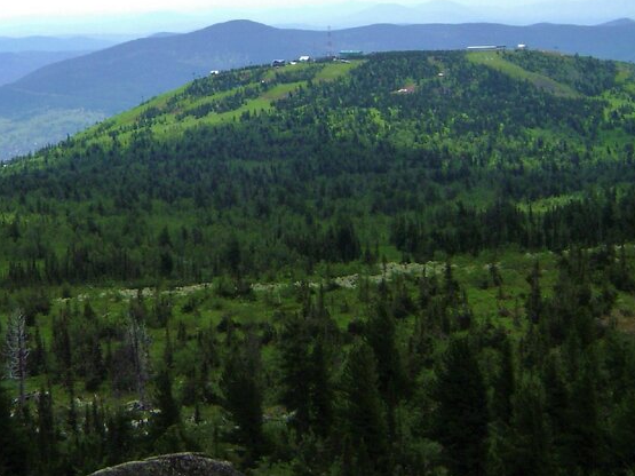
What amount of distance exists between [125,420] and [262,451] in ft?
36.9

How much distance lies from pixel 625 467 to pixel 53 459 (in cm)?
4105

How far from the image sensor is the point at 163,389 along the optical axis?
7444 centimetres

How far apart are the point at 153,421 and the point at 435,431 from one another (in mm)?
22183

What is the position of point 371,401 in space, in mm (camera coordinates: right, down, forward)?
(3720, 11805, 71410)

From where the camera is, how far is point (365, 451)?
67652 millimetres

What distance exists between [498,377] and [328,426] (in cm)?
1423

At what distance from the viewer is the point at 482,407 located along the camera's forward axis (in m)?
65.3

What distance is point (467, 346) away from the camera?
68.3 metres

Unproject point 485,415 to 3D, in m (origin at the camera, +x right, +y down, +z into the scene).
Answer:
(10.87, 11.57, 65.39)

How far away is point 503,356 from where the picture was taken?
82823mm

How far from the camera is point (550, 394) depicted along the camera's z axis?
71638 millimetres

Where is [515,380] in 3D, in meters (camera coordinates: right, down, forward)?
(16.27, 11.68, 82.83)

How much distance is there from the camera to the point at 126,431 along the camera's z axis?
70.0 meters

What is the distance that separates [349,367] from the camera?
81.0 m

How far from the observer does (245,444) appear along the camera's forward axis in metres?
75.3

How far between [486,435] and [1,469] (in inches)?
1343
